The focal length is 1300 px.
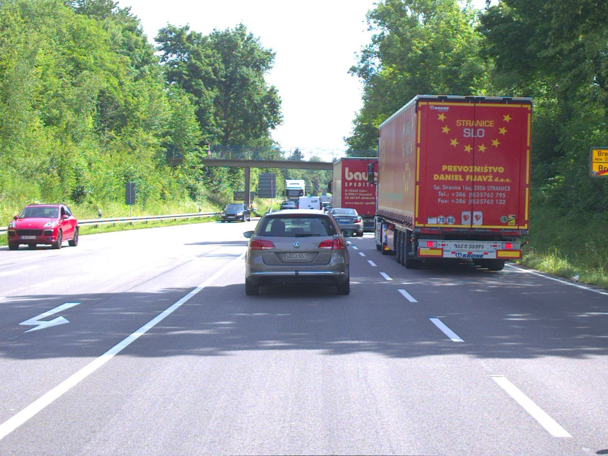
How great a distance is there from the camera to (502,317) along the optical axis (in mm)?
17905

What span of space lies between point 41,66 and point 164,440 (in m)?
72.5

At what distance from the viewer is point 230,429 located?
9.00m

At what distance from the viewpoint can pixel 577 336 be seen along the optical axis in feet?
50.9

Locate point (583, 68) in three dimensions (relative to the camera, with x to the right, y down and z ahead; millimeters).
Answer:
(10616, -6004, 49219)

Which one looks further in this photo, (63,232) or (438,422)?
(63,232)

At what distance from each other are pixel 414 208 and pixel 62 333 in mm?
17503

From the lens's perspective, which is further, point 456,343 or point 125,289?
point 125,289

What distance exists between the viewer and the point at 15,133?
78393 mm

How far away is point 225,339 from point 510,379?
4.44 m

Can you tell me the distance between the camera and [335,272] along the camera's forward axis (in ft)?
68.0

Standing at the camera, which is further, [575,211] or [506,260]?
[575,211]

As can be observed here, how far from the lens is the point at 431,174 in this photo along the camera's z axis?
28.2m

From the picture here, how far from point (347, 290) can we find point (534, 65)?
28603 mm

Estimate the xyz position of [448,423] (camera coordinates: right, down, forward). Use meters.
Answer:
(1.03, 1.38, 9.27)

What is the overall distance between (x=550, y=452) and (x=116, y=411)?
3380 mm

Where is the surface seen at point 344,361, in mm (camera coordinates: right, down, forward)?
(398, 1315, 12906)

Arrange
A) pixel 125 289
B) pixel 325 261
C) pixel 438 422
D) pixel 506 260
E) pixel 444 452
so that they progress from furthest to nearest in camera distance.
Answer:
1. pixel 506 260
2. pixel 125 289
3. pixel 325 261
4. pixel 438 422
5. pixel 444 452

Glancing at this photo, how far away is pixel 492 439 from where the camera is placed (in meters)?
8.71

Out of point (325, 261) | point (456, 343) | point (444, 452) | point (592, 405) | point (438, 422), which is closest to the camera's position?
point (444, 452)

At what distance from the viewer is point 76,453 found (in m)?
8.21

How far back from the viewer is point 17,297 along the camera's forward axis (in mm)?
22518

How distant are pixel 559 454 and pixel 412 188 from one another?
25.1 metres
